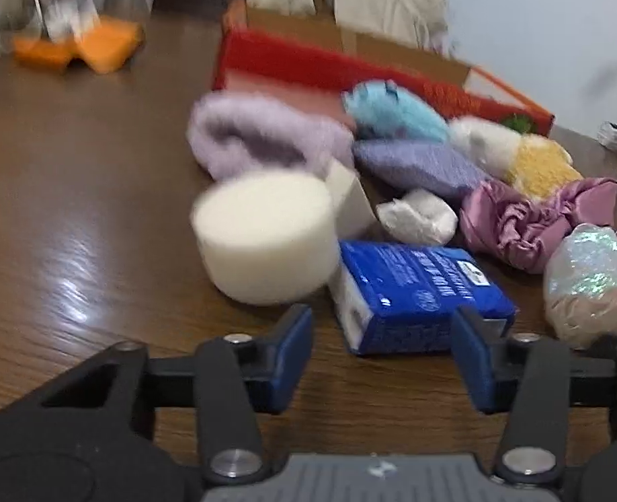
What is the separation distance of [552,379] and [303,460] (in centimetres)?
4.8

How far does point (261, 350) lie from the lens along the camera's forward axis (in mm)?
113

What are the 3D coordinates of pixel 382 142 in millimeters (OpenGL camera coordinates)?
(52, 78, -352)

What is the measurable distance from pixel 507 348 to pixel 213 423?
0.216 feet

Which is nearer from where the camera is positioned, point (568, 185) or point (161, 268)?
point (161, 268)

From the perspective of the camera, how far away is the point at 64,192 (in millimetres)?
246

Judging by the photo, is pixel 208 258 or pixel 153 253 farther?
pixel 153 253

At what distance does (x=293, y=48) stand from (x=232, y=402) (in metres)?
0.37

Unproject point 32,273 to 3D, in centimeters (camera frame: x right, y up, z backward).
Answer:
(-11.7, -1.2, -19.0)

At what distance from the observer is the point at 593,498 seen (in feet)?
0.16

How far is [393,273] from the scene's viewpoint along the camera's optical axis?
21.6 cm

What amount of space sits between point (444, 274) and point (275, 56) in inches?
10.39

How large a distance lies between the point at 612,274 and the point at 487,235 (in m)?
0.09

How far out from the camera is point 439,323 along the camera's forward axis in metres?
0.20

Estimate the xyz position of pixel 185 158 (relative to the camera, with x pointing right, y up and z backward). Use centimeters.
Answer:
(-8.1, 5.8, -31.7)

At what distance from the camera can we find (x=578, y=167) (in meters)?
0.60

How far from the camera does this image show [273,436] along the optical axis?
0.524 ft

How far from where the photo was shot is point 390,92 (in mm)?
353

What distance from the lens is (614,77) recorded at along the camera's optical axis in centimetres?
97.5

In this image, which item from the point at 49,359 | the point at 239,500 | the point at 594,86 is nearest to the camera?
the point at 239,500

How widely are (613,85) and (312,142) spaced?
106.0 cm

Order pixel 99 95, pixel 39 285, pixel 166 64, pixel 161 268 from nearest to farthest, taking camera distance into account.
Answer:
pixel 39 285
pixel 161 268
pixel 99 95
pixel 166 64
